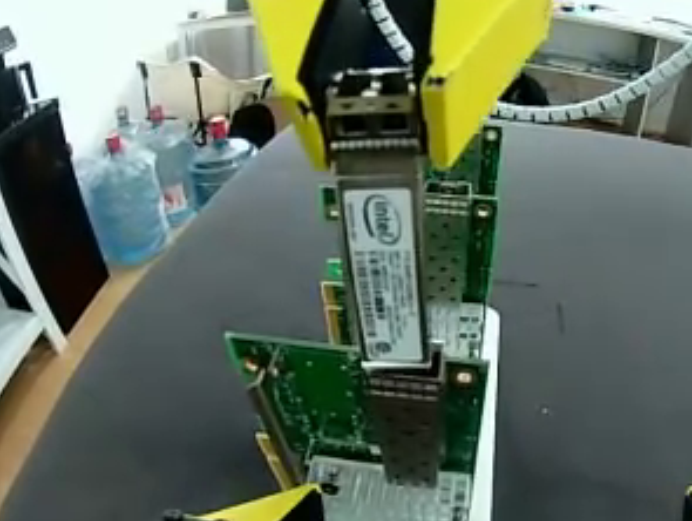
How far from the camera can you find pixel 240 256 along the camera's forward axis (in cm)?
42.6

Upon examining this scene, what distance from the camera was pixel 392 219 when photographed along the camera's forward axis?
3.41 inches

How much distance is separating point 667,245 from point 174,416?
0.432 meters

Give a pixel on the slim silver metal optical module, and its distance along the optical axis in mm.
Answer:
[381,245], 89 mm

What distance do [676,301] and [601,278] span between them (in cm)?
6.6

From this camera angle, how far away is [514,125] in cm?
63.5

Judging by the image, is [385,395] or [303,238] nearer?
[385,395]

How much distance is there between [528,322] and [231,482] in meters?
0.223

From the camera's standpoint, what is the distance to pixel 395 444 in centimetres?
11.6

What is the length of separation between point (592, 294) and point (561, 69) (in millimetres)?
2364

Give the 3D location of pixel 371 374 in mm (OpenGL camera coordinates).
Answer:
(5, -24, -102)

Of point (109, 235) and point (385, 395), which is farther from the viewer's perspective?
point (109, 235)

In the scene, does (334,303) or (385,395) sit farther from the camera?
(334,303)

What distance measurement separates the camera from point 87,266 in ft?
5.438

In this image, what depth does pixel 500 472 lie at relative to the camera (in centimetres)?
23.4

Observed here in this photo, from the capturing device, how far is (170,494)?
247mm

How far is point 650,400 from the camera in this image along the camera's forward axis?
25.3 cm

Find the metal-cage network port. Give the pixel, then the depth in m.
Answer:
[404, 432], 0.111 m

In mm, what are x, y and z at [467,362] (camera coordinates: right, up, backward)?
(28, -24, -110)
